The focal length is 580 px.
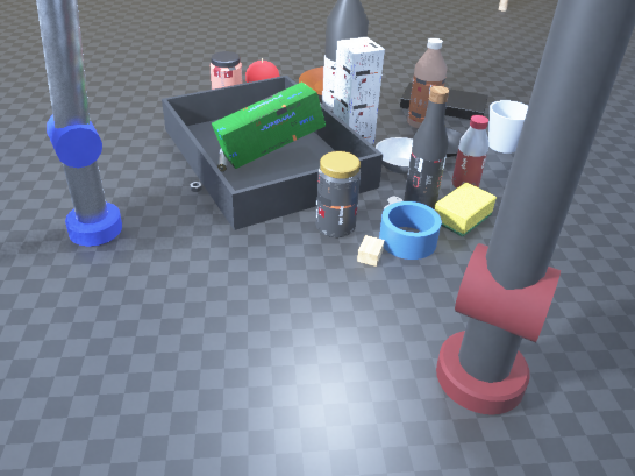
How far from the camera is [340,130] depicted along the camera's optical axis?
1.165m

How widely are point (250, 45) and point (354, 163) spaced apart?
913 millimetres

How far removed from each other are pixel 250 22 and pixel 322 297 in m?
1.261

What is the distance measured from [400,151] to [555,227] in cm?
63.6

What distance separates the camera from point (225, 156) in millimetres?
1138

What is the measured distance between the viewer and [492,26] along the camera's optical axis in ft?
6.170

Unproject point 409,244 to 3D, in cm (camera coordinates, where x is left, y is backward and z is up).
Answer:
(-14.8, -93.3, -1.0)

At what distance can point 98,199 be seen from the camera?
918 millimetres

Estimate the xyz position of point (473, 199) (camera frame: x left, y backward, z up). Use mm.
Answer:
(-275, -1022, 69)

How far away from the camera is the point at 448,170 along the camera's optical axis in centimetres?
117.0

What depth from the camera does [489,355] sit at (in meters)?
0.698

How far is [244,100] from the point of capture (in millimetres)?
1305

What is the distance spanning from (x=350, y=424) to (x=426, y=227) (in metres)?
0.401

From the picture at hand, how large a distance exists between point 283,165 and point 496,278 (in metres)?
0.611

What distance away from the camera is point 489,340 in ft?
2.243

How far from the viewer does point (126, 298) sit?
0.857 metres

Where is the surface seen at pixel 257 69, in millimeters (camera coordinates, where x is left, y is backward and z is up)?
(145, -1365, 407)
